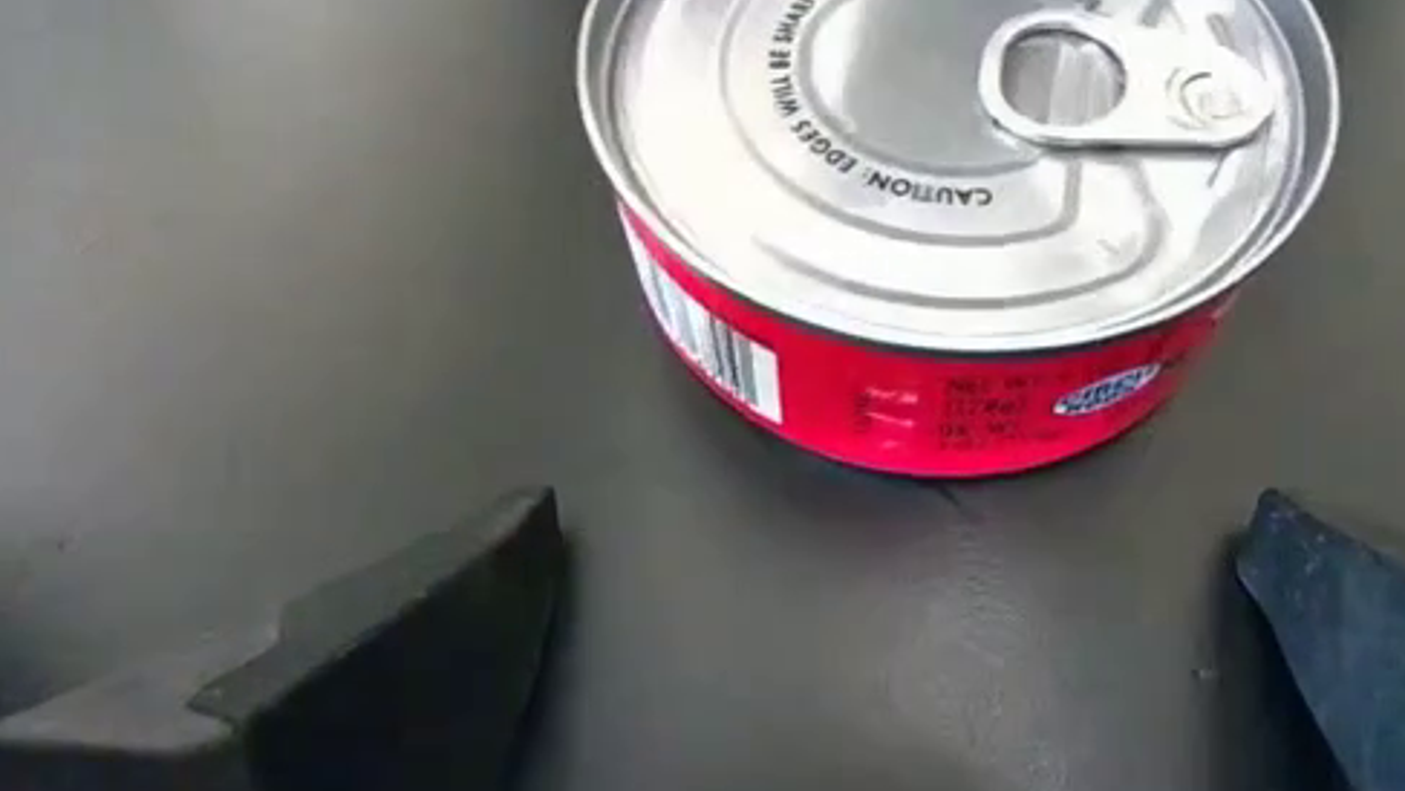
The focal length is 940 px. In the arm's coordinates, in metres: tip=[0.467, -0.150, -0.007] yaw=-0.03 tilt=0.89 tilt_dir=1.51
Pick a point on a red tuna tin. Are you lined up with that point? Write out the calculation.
Red tuna tin: at (950, 142)
Spot straight below the gripper: (912, 534)
Gap right in the picture ≈ 0.002 m
Gap up in the picture ≈ 0.030 m
Picture right, in the arm's axes = (cos(yaw), sin(yaw)) = (cos(-0.03), sin(-0.03)) = (1.000, -0.030)
Picture up, in the arm's axes = (-sin(yaw), cos(yaw)) = (0.030, 1.000)
Move = gap right × picture right + gap up × picture up = 0.002 × (1.000, -0.030) + 0.030 × (0.030, 1.000) = (0.003, 0.030) m
New position = tip + move = (0.467, -0.150) + (0.003, 0.030) = (0.470, -0.120) m
Distance to move = √(0.003² + 0.030²) = 0.030 m
Lined up (within 0.02 m)? 0.030 ≥ 0.02, so no
